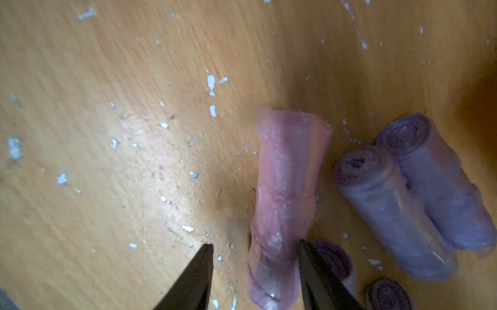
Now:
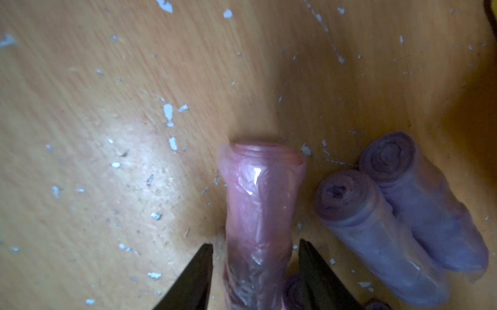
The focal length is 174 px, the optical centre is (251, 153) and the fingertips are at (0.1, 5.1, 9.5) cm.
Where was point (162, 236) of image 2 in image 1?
[197, 193]
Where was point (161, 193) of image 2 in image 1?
[199, 154]
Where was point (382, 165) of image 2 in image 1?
[399, 142]
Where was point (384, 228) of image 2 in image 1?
[398, 196]
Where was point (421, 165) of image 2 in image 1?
[435, 142]
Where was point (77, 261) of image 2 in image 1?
[125, 208]
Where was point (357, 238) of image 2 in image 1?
[372, 203]
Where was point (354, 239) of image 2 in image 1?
[370, 204]
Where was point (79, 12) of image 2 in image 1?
out of view
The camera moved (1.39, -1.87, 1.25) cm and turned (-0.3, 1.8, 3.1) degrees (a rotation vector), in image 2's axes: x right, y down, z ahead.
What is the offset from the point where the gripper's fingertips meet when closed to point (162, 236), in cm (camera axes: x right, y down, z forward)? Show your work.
Match in image 1: (197, 193)
Lens distortion: small, but non-square pixels can throw off triangulation
Depth ≈ 10.0 cm
Right of the camera ≈ -5.1 cm
Down from the camera ≈ 4.4 cm
Offset = (right, down, depth) - fingertips = (-5.1, 4.4, 10.0) - (0.1, 5.1, 9.5) = (-5.2, -0.7, 0.5) cm
Is that point where the fingertips would close? no
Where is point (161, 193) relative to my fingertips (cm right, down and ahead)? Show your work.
Match in image 1: (199, 154)
Lens distortion: small
With the camera's turn undone = (199, 154) rotated by (0.3, -1.8, -3.1) degrees = (193, 156)
Parallax in y = 156 - 193 = -37 px
Pixels from centre = 156 - 153 = 3 px
Depth = (focal length · move down - pixels from centre · move ahead) / parallax = (174 · (-1.87) - 3 · 1.25) / (-37) = (-325.38 - 3.75) / (-37) = -329.13 / (-37) = 8.9 cm
Right of the camera = (x - centre x) · depth / focal length = (161 - 251) · 8.9 / 174 = -4.6 cm
Down from the camera = (y - centre y) · depth / focal length = (193 - 153) · 8.9 / 174 = 2.0 cm
Offset = (right, down, depth) - fingertips = (-4.6, 2.0, 8.9) - (0.1, 5.1, 9.5) = (-4.7, -3.1, -0.6) cm
Is that point where the fingertips would close? no
